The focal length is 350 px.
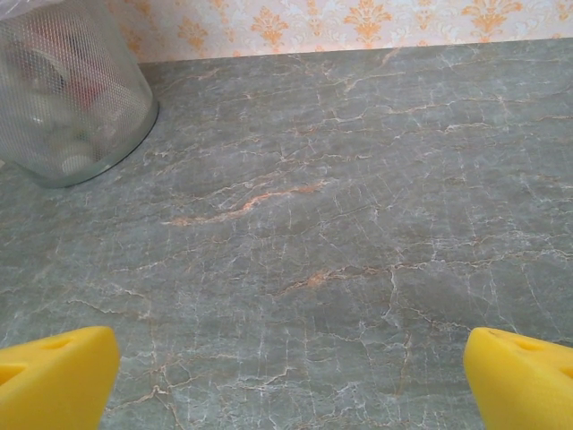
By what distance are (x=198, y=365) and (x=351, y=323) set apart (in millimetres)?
123

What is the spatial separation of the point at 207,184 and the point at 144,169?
0.341 ft

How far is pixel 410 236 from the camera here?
0.29m

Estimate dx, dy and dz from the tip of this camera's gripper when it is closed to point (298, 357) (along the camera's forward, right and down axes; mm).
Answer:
(163, 6, 72)

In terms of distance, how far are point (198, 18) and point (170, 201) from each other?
1.051 ft

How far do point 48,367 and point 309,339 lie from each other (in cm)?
21.4

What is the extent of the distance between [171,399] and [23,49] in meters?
0.35

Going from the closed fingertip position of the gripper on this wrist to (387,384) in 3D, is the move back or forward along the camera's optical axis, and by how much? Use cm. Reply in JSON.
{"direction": "forward", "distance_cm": 13.8}

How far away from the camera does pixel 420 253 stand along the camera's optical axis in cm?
28.1

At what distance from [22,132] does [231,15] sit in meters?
0.32

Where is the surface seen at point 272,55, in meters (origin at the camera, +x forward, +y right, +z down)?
(0.526, -0.026, -0.235)

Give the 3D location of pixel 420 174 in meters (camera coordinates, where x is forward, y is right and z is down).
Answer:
(0.327, 0.122, -0.035)

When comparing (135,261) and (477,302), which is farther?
(135,261)

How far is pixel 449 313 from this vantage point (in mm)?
248

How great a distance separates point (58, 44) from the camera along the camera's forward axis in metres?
0.35

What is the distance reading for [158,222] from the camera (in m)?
0.38

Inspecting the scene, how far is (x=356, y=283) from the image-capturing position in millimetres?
279

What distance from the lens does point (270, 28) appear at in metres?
0.51

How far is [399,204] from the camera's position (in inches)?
12.32

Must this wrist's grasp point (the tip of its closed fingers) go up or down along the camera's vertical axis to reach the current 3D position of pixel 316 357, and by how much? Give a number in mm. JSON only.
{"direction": "down", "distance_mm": 71}

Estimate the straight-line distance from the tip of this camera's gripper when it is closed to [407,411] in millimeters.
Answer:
173

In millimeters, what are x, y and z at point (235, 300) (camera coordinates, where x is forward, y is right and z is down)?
(297, -46, 75)

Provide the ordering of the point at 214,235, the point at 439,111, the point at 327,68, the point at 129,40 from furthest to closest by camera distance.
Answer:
the point at 129,40, the point at 327,68, the point at 439,111, the point at 214,235

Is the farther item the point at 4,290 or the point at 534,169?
the point at 4,290

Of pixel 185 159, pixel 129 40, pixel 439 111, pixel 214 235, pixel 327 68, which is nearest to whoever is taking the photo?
pixel 214 235

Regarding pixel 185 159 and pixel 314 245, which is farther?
pixel 185 159

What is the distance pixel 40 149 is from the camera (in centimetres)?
40.8
